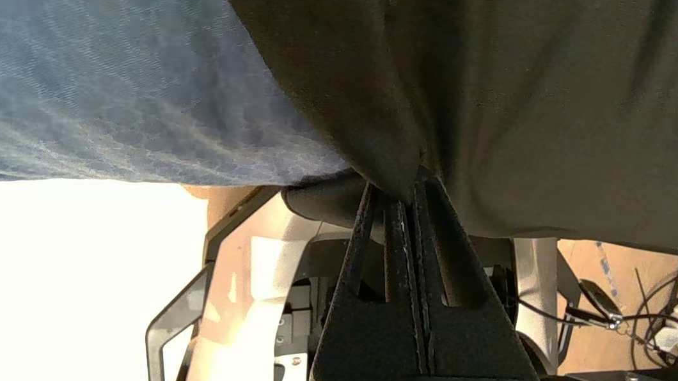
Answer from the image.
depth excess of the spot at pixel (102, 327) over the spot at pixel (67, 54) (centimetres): 59
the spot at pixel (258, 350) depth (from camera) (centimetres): 48
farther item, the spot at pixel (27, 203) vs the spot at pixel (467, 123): spot at pixel (27, 203)
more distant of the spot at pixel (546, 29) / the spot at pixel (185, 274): spot at pixel (185, 274)
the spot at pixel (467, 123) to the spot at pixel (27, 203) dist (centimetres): 67
